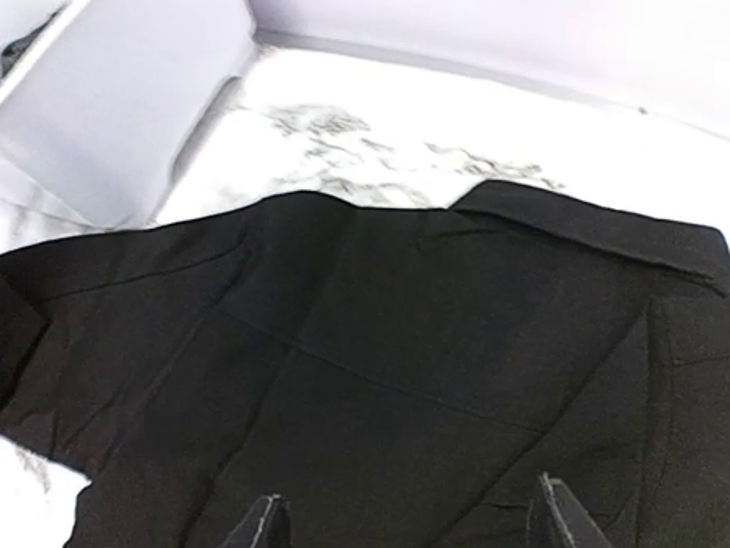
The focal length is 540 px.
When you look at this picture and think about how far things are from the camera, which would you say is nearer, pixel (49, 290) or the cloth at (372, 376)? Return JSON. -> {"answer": "cloth at (372, 376)"}
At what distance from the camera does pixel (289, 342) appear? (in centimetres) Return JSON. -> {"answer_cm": 31}
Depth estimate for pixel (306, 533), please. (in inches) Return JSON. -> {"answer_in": 10}
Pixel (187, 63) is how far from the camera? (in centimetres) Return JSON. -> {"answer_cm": 37}
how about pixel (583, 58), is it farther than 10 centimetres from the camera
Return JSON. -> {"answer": true}
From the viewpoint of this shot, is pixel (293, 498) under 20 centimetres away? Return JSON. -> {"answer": false}
